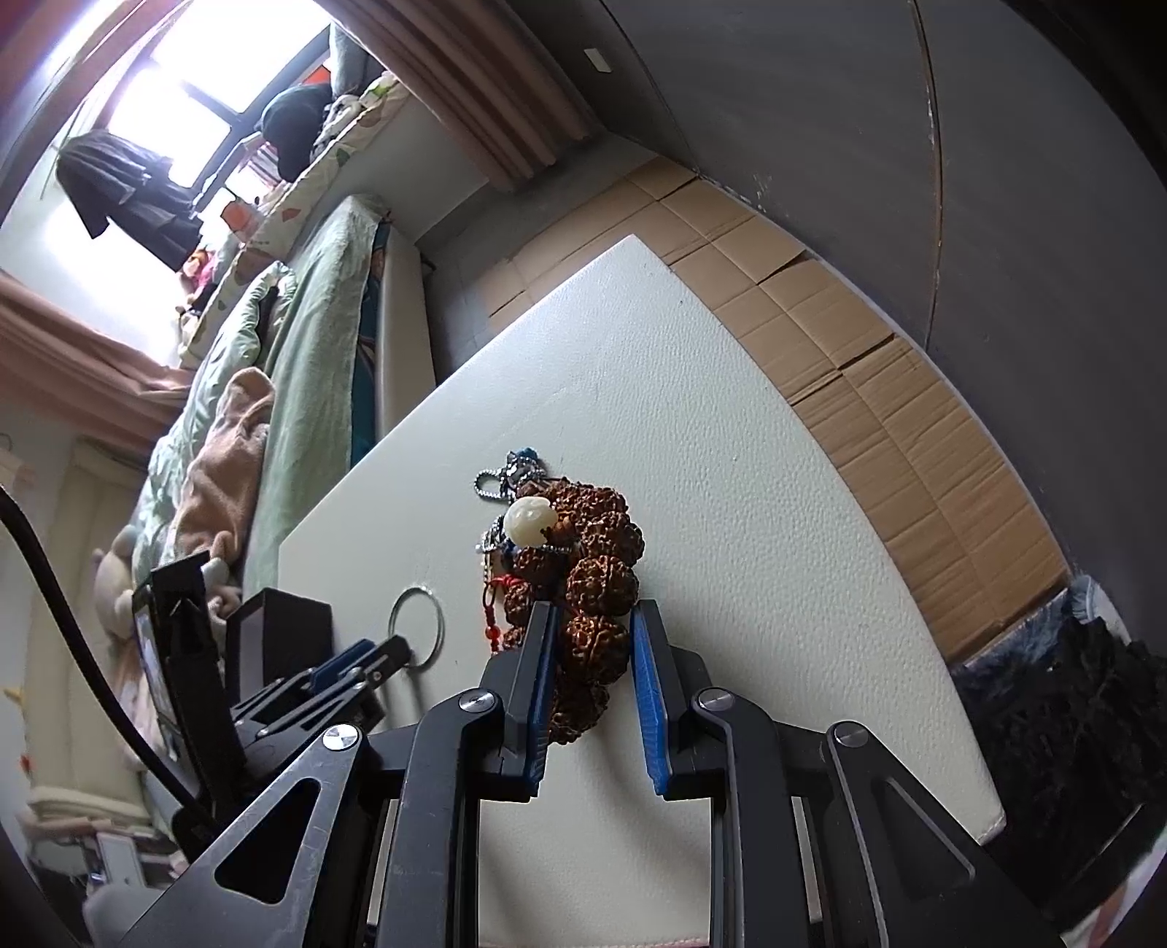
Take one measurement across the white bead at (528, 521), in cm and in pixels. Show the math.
Physical size ≈ 1.7 cm
Edge pixels: (517, 544), (541, 497)
Size in pixels = √((541 − 517)² + (544 − 497)²) = 53 px
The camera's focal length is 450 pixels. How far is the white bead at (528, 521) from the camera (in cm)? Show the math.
Depth = focal length × physical size / size in pixels = 450 × 1.7 / 53 = 14.4 cm
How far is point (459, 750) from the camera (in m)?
0.064
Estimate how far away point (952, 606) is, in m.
0.417
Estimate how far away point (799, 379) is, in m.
0.626
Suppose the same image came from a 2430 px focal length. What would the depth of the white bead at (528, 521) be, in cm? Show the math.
Depth = focal length × physical size / size in pixels = 2430 × 1.7 / 53 = 77.9 cm
